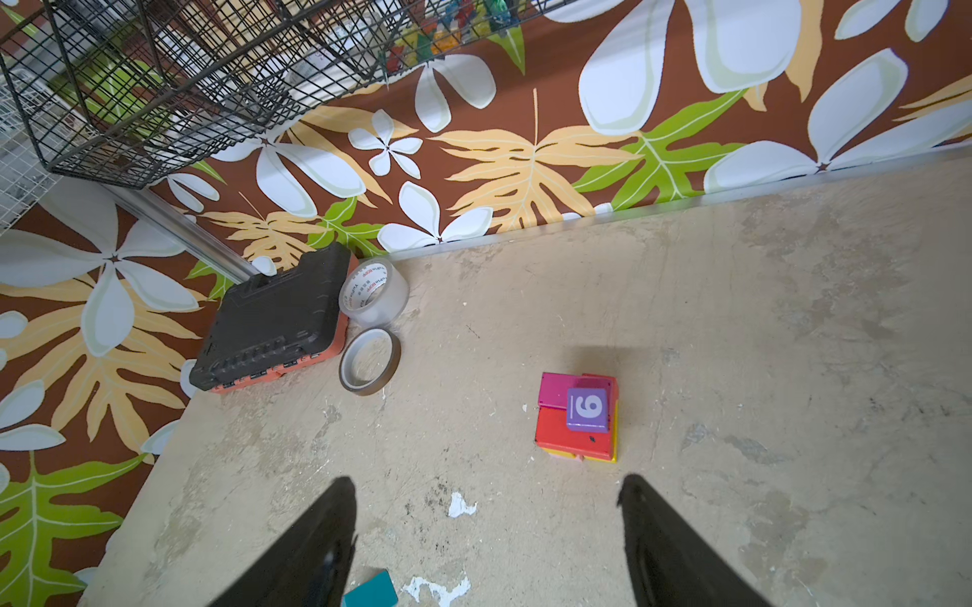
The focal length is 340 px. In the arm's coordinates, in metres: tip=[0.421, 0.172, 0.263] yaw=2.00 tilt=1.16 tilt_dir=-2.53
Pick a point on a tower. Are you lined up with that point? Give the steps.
Tower: pixel (576, 418)
Spot straight below the gripper: (601, 551)
Offset right in the picture ≈ 0.008 m, ignoring height (the point only appears left of the landing spot because of the viewpoint)
Offset up in the picture ≈ 0.077 m
Picture right, in the arm's axes = (cos(yaw), sin(yaw)) = (cos(2.00), sin(2.00)) = (-0.416, 0.909)
Picture up, in the arm's axes = (-sin(yaw), cos(yaw)) = (-0.909, -0.416)
Move = offset right * picture right + offset up * picture up = 0.008 * (-0.416, 0.909) + 0.077 * (-0.909, -0.416) = (-0.073, -0.025) m
Goal = tip + move = (0.421, 0.172) + (-0.073, -0.025) = (0.348, 0.147) m
Length of the move = sqrt((-0.073)^2 + (-0.025)^2) = 0.077 m
Lined up (within 0.02 m)? 0.077 >= 0.02, so no
